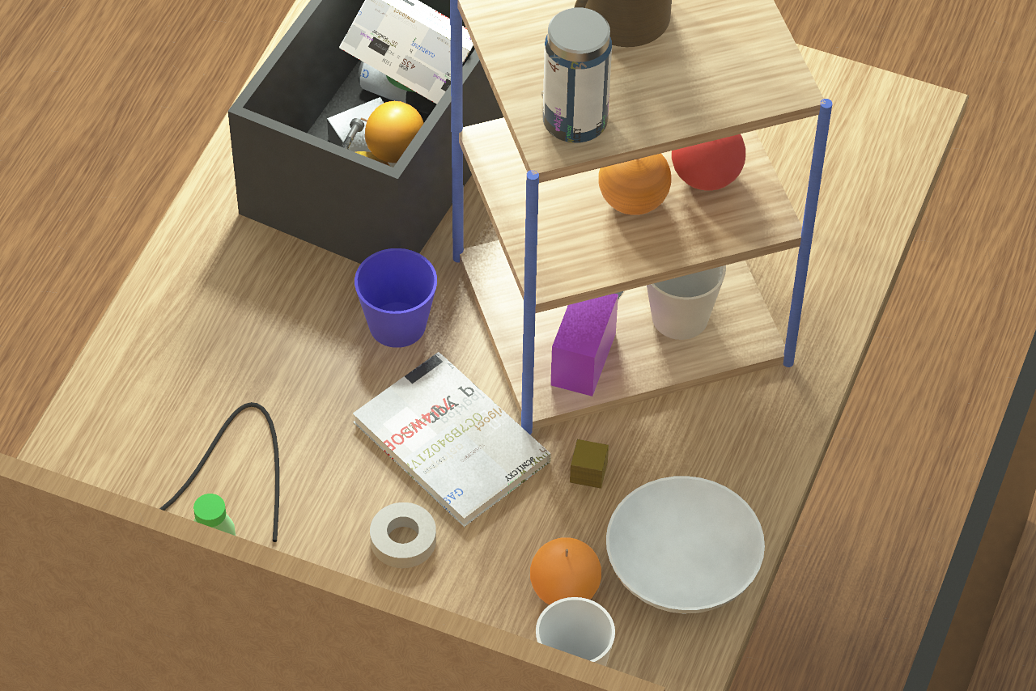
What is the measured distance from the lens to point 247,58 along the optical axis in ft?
14.201

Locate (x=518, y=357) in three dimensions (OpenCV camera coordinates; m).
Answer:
(0.000, 0.012, 3.018)

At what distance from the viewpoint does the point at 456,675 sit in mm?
2375

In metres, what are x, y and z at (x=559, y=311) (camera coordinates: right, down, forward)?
(0.044, -0.036, 3.055)

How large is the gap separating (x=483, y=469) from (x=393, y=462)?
95 millimetres

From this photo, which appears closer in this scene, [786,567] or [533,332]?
[533,332]

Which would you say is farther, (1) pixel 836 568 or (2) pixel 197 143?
(2) pixel 197 143

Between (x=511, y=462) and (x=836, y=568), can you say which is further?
(x=836, y=568)

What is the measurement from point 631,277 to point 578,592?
31.2 cm

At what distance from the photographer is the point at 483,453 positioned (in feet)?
9.657

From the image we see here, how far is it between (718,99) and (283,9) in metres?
1.791

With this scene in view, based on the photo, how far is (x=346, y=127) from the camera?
3169 mm

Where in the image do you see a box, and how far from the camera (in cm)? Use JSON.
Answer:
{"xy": [405, 44], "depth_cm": 305.4}

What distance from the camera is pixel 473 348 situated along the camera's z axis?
119.78 inches

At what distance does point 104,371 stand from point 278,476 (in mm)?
229

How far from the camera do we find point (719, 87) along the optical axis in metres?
2.713

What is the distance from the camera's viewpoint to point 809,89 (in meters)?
2.713

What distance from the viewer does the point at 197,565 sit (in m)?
2.402
